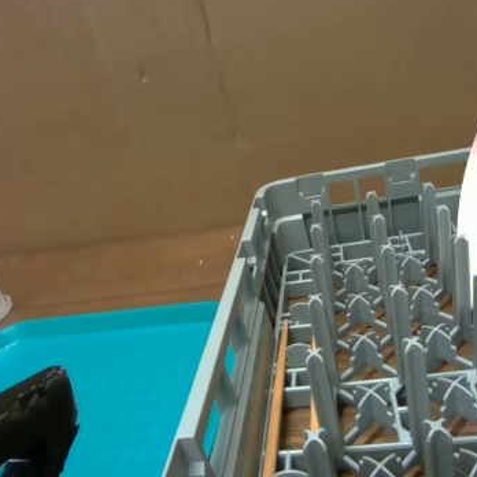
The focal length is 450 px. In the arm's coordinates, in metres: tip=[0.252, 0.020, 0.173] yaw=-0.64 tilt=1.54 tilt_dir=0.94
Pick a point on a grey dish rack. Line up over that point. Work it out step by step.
Grey dish rack: pixel (350, 269)
Where the gripper would land: below the picture
Error right in the picture ≈ 0.029 m
Error up in the picture ≈ 0.255 m
Picture right, in the arm's axes = (cos(yaw), sin(yaw)) = (cos(-0.64), sin(-0.64)) = (0.802, -0.597)
Picture up, in the arm's axes = (-sin(yaw), cos(yaw)) = (0.597, 0.802)
Move = error right × picture right + error up × picture up = 0.029 × (0.802, -0.597) + 0.255 × (0.597, 0.802) = (0.175, 0.187) m
New position = tip + move = (0.252, 0.020) + (0.175, 0.187) = (0.427, 0.207) m
Length of the move = √(0.175² + 0.187²) = 0.256 m
Already lined up (within 0.02 m)? 0.256 ≥ 0.02, so no
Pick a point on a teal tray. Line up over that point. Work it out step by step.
Teal tray: pixel (128, 352)
Where the gripper would land: below the picture
Error right in the picture ≈ -0.158 m
Error up in the picture ≈ 0.204 m
Picture right, in the arm's axes = (cos(yaw), sin(yaw)) = (cos(-0.64), sin(-0.64)) = (0.802, -0.597)
Picture up, in the arm's axes = (-sin(yaw), cos(yaw)) = (0.597, 0.802)
Move = error right × picture right + error up × picture up = -0.158 × (0.802, -0.597) + 0.204 × (0.597, 0.802) = (-0.005, 0.258) m
New position = tip + move = (0.252, 0.020) + (-0.005, 0.258) = (0.247, 0.278) m
Length of the move = √((-0.005)² + 0.258²) = 0.258 m
Already lined up (within 0.02 m)? 0.258 ≥ 0.02, so no
